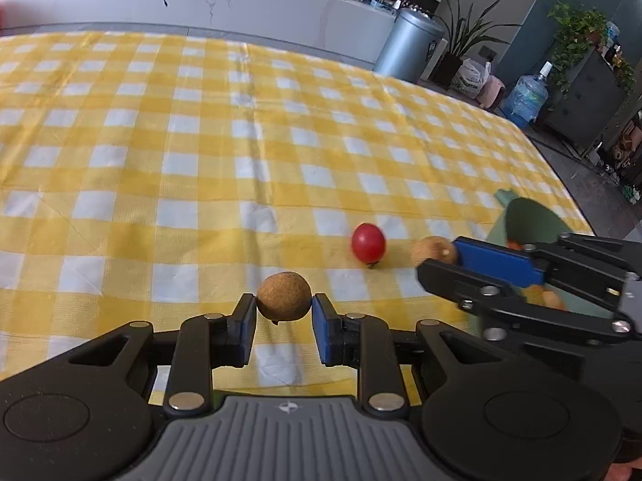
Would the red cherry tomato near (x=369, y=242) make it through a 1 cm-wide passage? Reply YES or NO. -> NO
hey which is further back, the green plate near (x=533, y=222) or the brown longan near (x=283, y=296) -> the green plate
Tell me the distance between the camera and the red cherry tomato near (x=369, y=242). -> 25.5 cm
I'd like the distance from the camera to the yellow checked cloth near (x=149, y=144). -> 27.9 cm
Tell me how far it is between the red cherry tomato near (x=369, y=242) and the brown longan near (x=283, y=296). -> 12.6 cm
